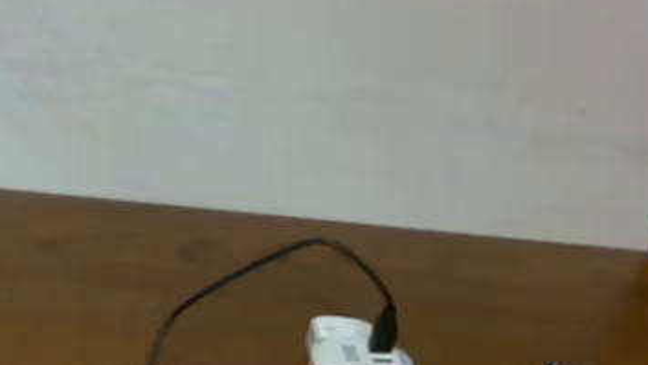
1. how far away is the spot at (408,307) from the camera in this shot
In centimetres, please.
I'd say 57.1cm.
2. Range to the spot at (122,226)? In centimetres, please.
That's 60.1cm.
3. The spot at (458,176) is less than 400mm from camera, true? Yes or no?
No.
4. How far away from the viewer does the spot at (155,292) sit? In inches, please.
20.2in from the camera.
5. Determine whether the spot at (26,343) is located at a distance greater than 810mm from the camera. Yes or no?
No.
